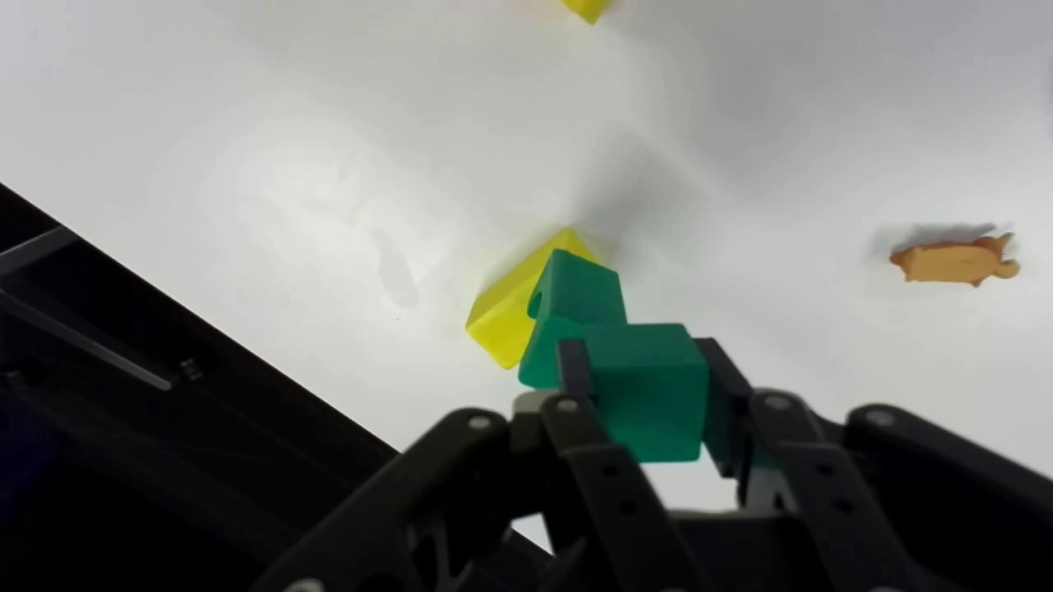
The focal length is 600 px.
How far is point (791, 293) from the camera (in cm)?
28.0
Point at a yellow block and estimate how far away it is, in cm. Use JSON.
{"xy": [498, 326], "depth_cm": 26.2}
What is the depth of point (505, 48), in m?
0.242
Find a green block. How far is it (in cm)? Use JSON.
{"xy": [648, 364], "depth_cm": 15.0}
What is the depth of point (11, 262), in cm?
97.8
